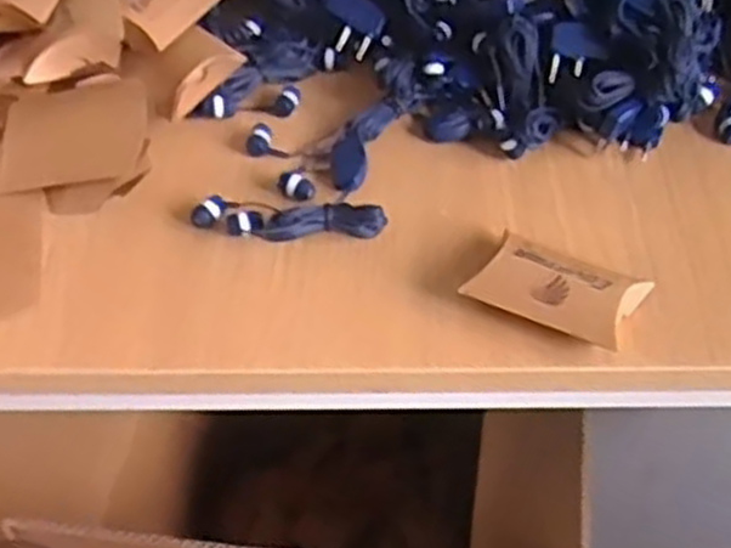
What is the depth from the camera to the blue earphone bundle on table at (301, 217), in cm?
46.1
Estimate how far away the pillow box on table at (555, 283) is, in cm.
43.8
